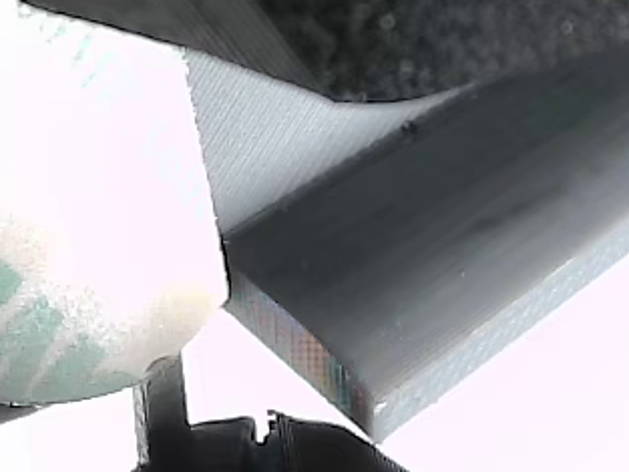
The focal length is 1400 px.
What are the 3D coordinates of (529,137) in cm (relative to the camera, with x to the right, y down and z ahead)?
(2.0, -0.9, 13.1)

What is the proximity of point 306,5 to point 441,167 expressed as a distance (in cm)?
6.9

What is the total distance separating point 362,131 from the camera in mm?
126

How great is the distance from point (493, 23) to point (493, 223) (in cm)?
6.1

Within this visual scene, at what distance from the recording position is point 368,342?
11.4 centimetres

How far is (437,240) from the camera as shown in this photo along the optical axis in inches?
4.79

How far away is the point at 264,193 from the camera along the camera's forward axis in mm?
121

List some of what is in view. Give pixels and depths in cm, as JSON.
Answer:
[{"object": "fixture", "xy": [529, 225], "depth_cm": 12.4}]

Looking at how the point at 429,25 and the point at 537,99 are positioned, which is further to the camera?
the point at 537,99

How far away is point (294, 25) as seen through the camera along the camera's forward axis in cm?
6.1

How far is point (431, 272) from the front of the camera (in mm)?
119

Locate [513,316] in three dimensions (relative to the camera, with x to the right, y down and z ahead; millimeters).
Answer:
(17, 7, 120)

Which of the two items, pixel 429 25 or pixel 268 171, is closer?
pixel 429 25

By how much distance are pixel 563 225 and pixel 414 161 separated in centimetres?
1.5

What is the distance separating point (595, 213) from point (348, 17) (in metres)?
0.070

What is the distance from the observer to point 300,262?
11.9 centimetres

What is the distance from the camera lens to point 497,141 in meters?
0.130
